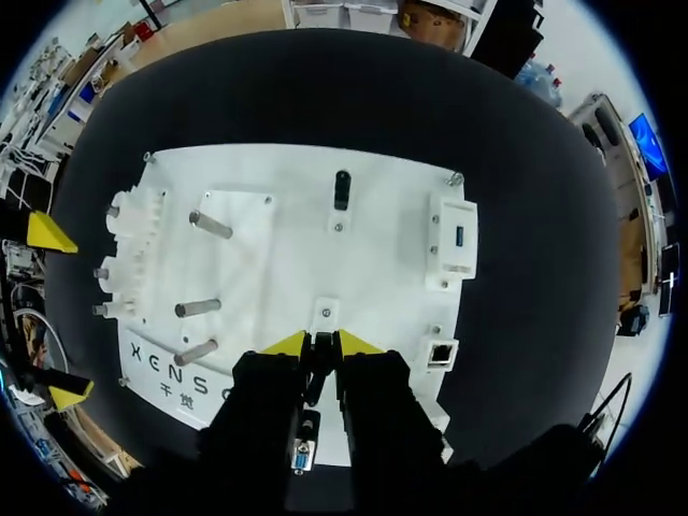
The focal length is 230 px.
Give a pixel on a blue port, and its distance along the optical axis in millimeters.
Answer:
(458, 235), 119 millimeters

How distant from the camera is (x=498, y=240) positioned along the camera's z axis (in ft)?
0.477

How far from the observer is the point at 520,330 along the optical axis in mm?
135

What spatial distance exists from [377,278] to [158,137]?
10.30 inches

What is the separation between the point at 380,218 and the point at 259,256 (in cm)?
8.1

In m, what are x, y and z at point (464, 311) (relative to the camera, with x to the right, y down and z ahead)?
(0.096, 0.043, 0.141)

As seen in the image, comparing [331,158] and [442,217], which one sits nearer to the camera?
[442,217]

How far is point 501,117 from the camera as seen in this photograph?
160 mm

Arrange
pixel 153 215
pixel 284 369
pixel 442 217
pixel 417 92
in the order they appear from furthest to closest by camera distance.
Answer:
pixel 417 92 > pixel 153 215 > pixel 442 217 > pixel 284 369

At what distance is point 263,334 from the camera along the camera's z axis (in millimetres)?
136

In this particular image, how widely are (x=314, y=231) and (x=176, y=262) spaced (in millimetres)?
109

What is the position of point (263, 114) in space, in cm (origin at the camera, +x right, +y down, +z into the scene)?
(-5.9, -12.0, 16.5)

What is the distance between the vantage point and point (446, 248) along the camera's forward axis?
119 millimetres

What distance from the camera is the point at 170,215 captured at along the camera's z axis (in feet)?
0.490

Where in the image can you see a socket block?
(442, 354)

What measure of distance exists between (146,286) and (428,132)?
0.267 m

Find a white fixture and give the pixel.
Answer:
(129, 221)

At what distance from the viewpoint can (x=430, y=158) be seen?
15.5 cm

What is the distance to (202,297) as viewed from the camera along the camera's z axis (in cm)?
13.9

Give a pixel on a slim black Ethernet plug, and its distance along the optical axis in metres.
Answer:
[320, 356], 0.095 metres

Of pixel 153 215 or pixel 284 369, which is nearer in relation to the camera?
pixel 284 369
